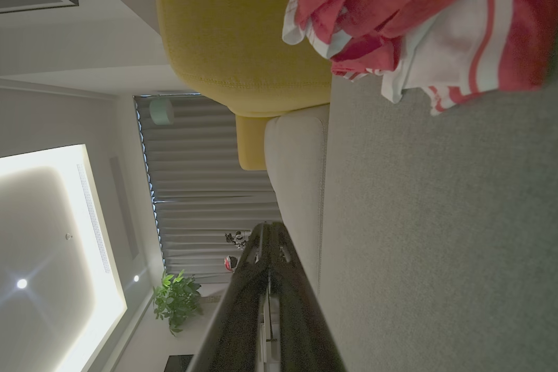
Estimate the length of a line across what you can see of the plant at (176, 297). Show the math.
True span: about 66.9 cm
Edges: (156, 316), (194, 282)
Span in the image = sqrt((194 - 156)^2 + (316 - 282)^2) = 51 px
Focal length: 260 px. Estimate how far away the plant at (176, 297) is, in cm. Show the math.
Distance = focal length * true span / span in the image = 260 * 66.9 / 51 = 341.1 cm
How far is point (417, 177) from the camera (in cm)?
17.6
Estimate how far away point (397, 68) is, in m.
0.171
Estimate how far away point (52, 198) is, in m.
2.355
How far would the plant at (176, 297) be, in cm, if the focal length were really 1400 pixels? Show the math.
Distance = focal length * true span / span in the image = 1400 * 66.9 / 51 = 1836.5 cm
